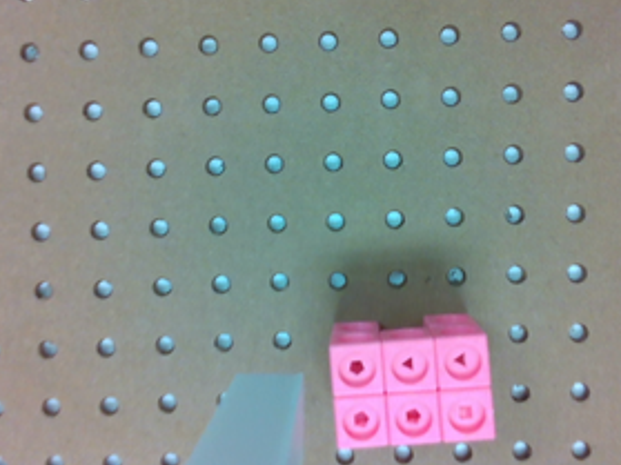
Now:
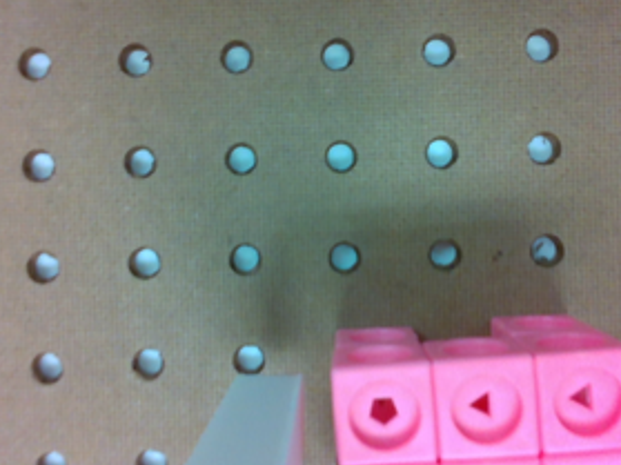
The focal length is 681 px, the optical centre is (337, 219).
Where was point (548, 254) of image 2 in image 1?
[458, 278]
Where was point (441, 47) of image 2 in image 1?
[395, 158]
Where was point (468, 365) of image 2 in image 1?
[401, 343]
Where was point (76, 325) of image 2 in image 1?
[182, 320]
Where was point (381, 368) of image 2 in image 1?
[355, 345]
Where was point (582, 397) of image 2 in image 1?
[461, 359]
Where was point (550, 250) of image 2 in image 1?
[460, 275]
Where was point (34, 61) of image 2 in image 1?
[154, 165]
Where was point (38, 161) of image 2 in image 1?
[158, 224]
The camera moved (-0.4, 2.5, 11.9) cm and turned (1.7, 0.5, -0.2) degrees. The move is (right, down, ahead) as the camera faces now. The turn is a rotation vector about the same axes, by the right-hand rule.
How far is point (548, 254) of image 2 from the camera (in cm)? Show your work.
Same point in image 1: (458, 278)
Lens distortion: small
With the camera's turn undone = (458, 278) rotated by (-1.7, -0.5, 0.2) degrees = (452, 299)
Shift in x = 452 - 548 = -96 px
Pixels from centre = 452 - 337 = 115 px
Depth = (focal length × move right - pixels from centre × move ahead) / shift = (681 × (-0.4) - 115 × 11.9) / (-96) = (-272.4 - 1368.5) / (-96) = -1640.9 / (-96) = 17.1 cm
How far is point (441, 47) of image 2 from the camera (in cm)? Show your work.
Same point in image 1: (395, 158)
Lens distortion: small
With the camera's turn undone = (395, 158) rotated by (-1.7, -0.5, 0.2) degrees = (389, 179)
Shift in y = 179 - 47 = 132 px
Pixels from centre = 179 - 219 = -40 px
Depth = (focal length × move down - pixels from centre × move ahead) / shift = (681 × 2.5 - (-40) × 11.9) / 132 = (1702.5 - (-476)) / 132 = 2178.5 / 132 = 16.5 cm
